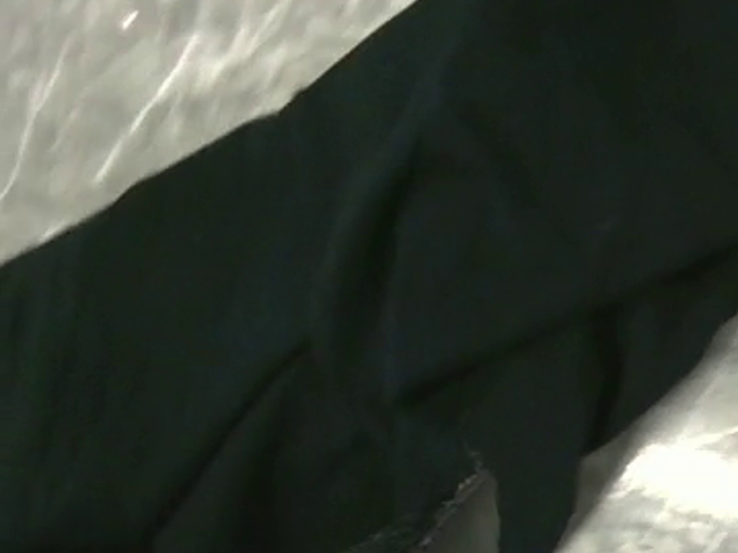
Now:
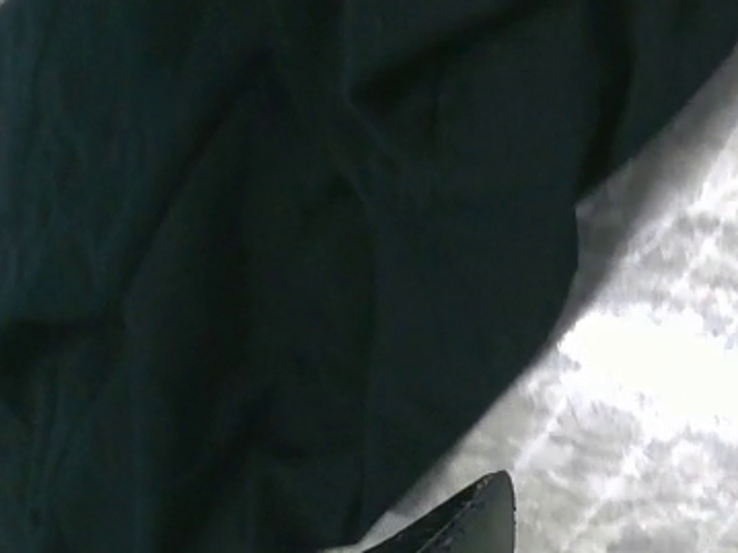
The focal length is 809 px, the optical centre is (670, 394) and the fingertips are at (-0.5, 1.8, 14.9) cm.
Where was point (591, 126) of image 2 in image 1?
[591, 407]
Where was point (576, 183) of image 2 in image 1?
[579, 452]
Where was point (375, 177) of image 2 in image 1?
[400, 443]
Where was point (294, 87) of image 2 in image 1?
[330, 366]
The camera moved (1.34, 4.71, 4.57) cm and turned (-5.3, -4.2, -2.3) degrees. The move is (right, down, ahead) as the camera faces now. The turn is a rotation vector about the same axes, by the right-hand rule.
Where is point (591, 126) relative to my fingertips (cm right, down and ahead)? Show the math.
Match in image 1: (591, 407)
Lens distortion: small
Corrected for the turn = (591, 407) rotated by (5.3, 4.2, 2.3) degrees = (651, 330)
Disparity in y = 330 − 126 = 204 px
Pixels from centre = 330 − 394 = -64 px
Depth = (focal length × move down − pixels from centre × move ahead) / disparity = (809 × 4.71 − (-64) × 4.57) / 204 = (3810.39 − (-292.48)) / 204 = 4102.87 / 204 = 20.1 cm
Right of the camera = (x − centre x) × depth / focal length = (591 − 670) × 20.1 / 809 = -2.0 cm
Down from the camera = (y − centre y) × depth / focal length = (126 − 394) × 20.1 / 809 = -6.7 cm
From the fingertips = (right, down, depth) − fingertips = (-2.0, -6.7, 20.1) − (-0.5, 1.8, 14.9) = (-1.5, -8.5, 5.2) cm
Between the fingers? no
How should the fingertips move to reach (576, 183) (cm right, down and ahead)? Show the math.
Match in image 1: (579, 452)
Lens distortion: small
Corrected for the turn = (579, 452) rotated by (5.3, 4.2, 2.3) degrees = (638, 374)
Disparity in y = 374 − 183 = 191 px
Pixels from centre = 374 − 394 = -20 px
Depth = (focal length × move down − pixels from centre × move ahead) / disparity = (809 × 4.71 − (-20) × 4.57) / 191 = (3810.39 − (-91.4)) / 191 = 3901.79 / 191 = 20.4 cm
Right of the camera = (x − centre x) × depth / focal length = (576 − 670) × 20.4 / 809 = -2.4 cm
Down from the camera = (y − centre y) × depth / focal length = (183 − 394) × 20.4 / 809 = -5.3 cm
From the fingertips = (right, down, depth) − fingertips = (-2.4, -5.3, 20.4) − (-0.5, 1.8, 14.9) = (-1.9, -7.1, 5.5) cm
Between the fingers? no
